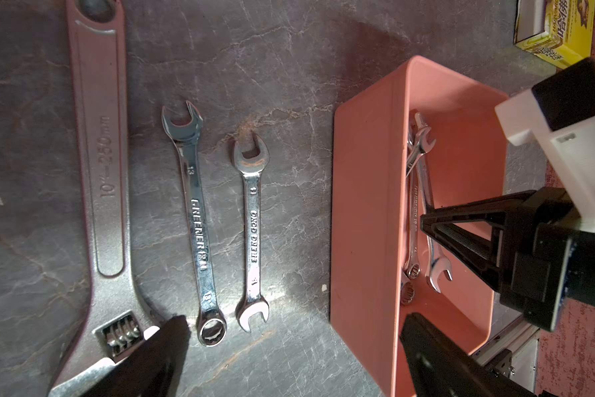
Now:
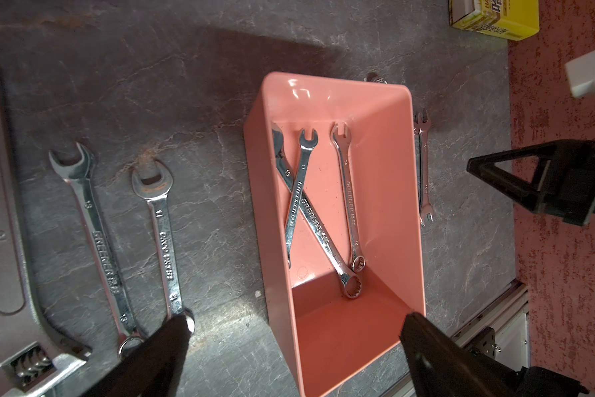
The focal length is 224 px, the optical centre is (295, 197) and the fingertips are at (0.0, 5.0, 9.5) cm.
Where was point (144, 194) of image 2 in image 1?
[243, 168]
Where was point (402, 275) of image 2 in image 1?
[467, 290]
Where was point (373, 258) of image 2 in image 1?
[428, 267]
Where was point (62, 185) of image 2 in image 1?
[168, 145]
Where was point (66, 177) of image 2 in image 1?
[174, 137]
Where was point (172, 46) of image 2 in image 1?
[283, 17]
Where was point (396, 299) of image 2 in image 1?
[455, 313]
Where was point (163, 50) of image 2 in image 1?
[275, 19]
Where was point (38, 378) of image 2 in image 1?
[127, 350]
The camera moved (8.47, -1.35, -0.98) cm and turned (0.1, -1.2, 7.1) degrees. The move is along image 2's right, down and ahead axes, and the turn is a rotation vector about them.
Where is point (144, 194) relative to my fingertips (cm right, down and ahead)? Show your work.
In image 1: (243, 168)
Lens distortion: small
Corrected for the turn = (243, 168) rotated by (-0.1, 1.2, -7.1) degrees = (245, 175)
Shift in x = 245 - 144 = 101 px
Pixels from centre = 245 - 295 = -50 px
Depth = (focal length * move right - pixels from centre * move ahead) / shift = (224 * 8.47 - (-50) * (-0.98)) / 101 = (1897.28 - 49) / 101 = 1848.28 / 101 = 18.3 cm
Right of the camera = (x - centre x) * depth / focal length = (144 - 295) * 18.3 / 224 = -12.3 cm
Down from the camera = (y - centre y) * depth / focal length = (194 - 197) * 18.3 / 224 = -0.2 cm
Offset = (right, down, depth) - fingertips = (-12.3, -0.2, 18.3) - (0.0, 5.0, 9.5) = (-12.3, -5.2, 8.8) cm
Would the fingertips close on that exact spot? no
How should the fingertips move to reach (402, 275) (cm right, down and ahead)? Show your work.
In image 1: (467, 290)
Lens distortion: small
Corrected for the turn = (467, 290) rotated by (-0.1, 1.2, -7.1) degrees = (485, 269)
Shift in x = 485 - 402 = 83 px
Pixels from centre = 485 - 295 = 190 px
Depth = (focal length * move right - pixels from centre * move ahead) / shift = (224 * 8.47 - 190 * (-0.98)) / 83 = (1897.28 - (-186.2)) / 83 = 2083.48 / 83 = 25.1 cm
Right of the camera ≈ 12.0 cm
Down from the camera ≈ 8.1 cm
Offset = (right, down, depth) - fingertips = (12.0, 8.1, 25.1) - (0.0, 5.0, 9.5) = (12.0, 3.1, 15.6) cm
Would the fingertips close on that exact spot? no
